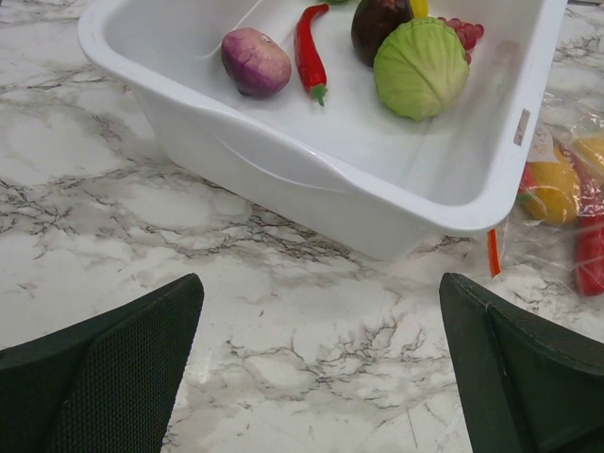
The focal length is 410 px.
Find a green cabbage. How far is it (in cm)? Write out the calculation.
Pixel: (421, 68)
Edges: (399, 25), (439, 112)
Span in the image = √((439 − 399)² + (112 − 25)²) = 96 px
Real span ≈ 9.5 cm
Depth = focal length × real span / span in the image = 410 × 9.5 / 96 = 40.6 cm
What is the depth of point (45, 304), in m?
0.33
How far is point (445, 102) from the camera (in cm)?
42.2
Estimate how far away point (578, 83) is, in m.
0.56
